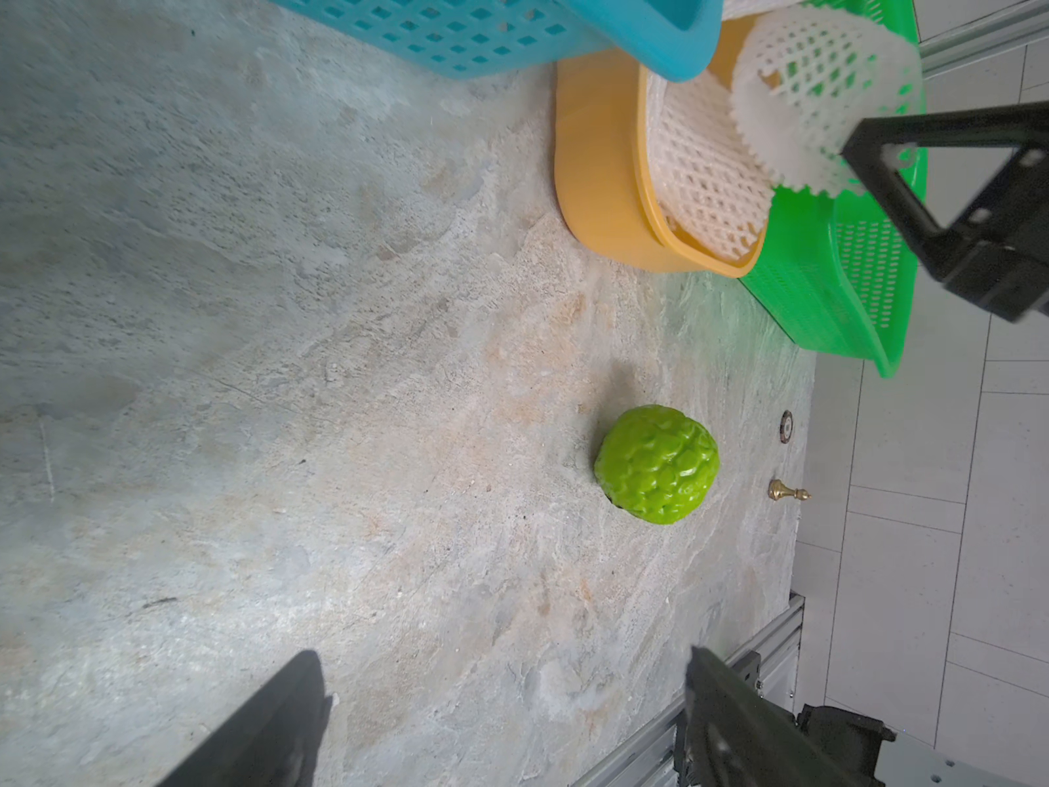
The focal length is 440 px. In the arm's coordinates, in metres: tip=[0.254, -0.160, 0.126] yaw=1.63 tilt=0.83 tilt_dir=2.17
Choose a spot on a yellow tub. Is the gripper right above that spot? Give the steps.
Yellow tub: pixel (607, 198)
Where the gripper would land: (317, 528)
Offset right in the picture ~ 0.131 m
Offset up in the picture ~ 0.139 m
Picture right, in the arm's axes = (cos(yaw), sin(yaw)) = (cos(1.63), sin(1.63)) = (-0.059, 0.998)
Picture up, in the arm's axes = (-sin(yaw), cos(yaw)) = (-0.998, -0.059)
Move = offset right * picture right + offset up * picture up = 0.131 * (-0.059, 0.998) + 0.139 * (-0.998, -0.059) = (-0.146, 0.123) m
Goal = tip + move = (0.254, -0.160) + (-0.146, 0.123) = (0.108, -0.037) m
Length of the move = sqrt((-0.146)**2 + 0.123**2) = 0.191 m
Lined up (within 0.02 m)? 0.191 >= 0.02, so no
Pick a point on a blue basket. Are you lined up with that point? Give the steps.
Blue basket: pixel (467, 39)
Where the gripper would land: (317, 528)
Offset right in the picture ~ 0.043 m
Offset up in the picture ~ 0.171 m
Picture right, in the arm's axes = (cos(yaw), sin(yaw)) = (cos(1.63), sin(1.63)) = (-0.059, 0.998)
Picture up, in the arm's axes = (-sin(yaw), cos(yaw)) = (-0.998, -0.059)
Move = offset right * picture right + offset up * picture up = 0.043 * (-0.059, 0.998) + 0.171 * (-0.998, -0.059) = (-0.173, 0.033) m
Goal = tip + move = (0.254, -0.160) + (-0.173, 0.033) = (0.081, -0.127) m
Length of the move = sqrt((-0.173)**2 + 0.033**2) = 0.176 m
Lined up (within 0.02 m)? 0.176 >= 0.02, so no
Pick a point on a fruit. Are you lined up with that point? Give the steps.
Fruit: pixel (655, 465)
Where the gripper would land: (317, 528)
Offset right in the picture ~ 0.176 m
Offset up in the picture ~ 0.006 m
Picture right, in the arm's axes = (cos(yaw), sin(yaw)) = (cos(1.63), sin(1.63)) = (-0.059, 0.998)
Picture up, in the arm's axes = (-sin(yaw), cos(yaw)) = (-0.998, -0.059)
Move = offset right * picture right + offset up * picture up = 0.176 * (-0.059, 0.998) + 0.006 * (-0.998, -0.059) = (-0.016, 0.175) m
Goal = tip + move = (0.254, -0.160) + (-0.016, 0.175) = (0.238, 0.015) m
Length of the move = sqrt((-0.016)**2 + 0.175**2) = 0.176 m
Lined up (within 0.02 m)? 0.176 >= 0.02, so no
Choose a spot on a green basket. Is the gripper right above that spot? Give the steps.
Green basket: pixel (830, 280)
Where the gripper would land: (317, 528)
Offset right in the picture ~ 0.338 m
Offset up in the picture ~ 0.120 m
Picture right, in the arm's axes = (cos(yaw), sin(yaw)) = (cos(1.63), sin(1.63)) = (-0.059, 0.998)
Picture up, in the arm's axes = (-sin(yaw), cos(yaw)) = (-0.998, -0.059)
Move = offset right * picture right + offset up * picture up = 0.338 * (-0.059, 0.998) + 0.120 * (-0.998, -0.059) = (-0.140, 0.330) m
Goal = tip + move = (0.254, -0.160) + (-0.140, 0.330) = (0.114, 0.170) m
Length of the move = sqrt((-0.140)**2 + 0.330**2) = 0.358 m
Lined up (within 0.02 m)? 0.358 >= 0.02, so no
